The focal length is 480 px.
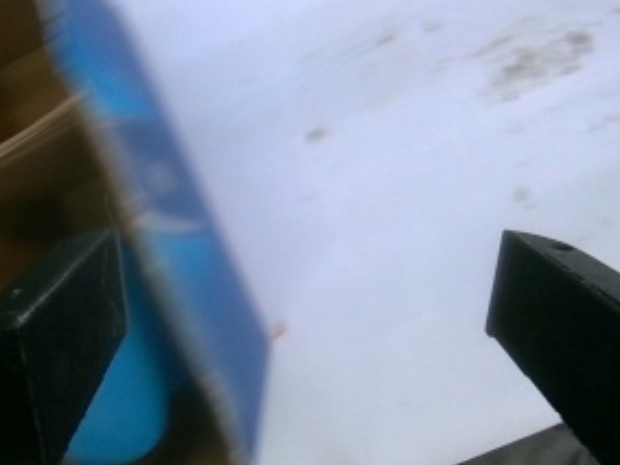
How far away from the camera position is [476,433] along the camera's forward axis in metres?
0.352

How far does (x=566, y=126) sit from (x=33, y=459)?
352 millimetres

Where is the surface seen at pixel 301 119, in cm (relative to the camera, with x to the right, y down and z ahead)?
(-0.7, -7.5, 31.9)

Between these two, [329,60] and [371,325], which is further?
[371,325]

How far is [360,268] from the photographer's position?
333 mm

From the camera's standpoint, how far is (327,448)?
0.346 meters

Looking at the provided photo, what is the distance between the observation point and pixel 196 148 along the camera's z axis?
31.6cm

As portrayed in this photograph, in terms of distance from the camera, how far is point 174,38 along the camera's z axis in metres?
0.308

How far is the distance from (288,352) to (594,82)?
10.64 inches

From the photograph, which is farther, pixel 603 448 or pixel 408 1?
pixel 408 1

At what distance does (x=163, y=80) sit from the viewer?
310 millimetres

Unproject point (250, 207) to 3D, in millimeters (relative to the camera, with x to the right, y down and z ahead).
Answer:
(-41, -17, 323)

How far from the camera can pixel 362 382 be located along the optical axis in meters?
0.342

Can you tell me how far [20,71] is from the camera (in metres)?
0.299

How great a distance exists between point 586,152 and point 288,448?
0.947ft

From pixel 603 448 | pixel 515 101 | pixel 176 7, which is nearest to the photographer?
pixel 603 448

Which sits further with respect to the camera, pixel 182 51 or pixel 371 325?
pixel 371 325

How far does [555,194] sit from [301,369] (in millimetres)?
210

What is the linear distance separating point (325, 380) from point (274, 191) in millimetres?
138

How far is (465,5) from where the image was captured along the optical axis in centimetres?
31.8

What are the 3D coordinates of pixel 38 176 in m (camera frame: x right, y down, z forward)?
(-0.136, -0.028, 0.225)

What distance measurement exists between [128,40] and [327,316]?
8.85 inches

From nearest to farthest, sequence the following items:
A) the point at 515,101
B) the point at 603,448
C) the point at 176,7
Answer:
1. the point at 603,448
2. the point at 176,7
3. the point at 515,101
